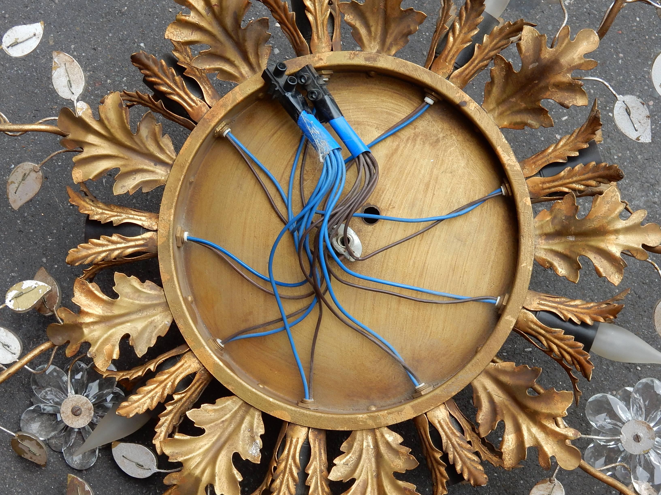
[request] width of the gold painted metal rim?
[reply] 31.5 cm.
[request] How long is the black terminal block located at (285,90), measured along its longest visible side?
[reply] 4.7 cm.
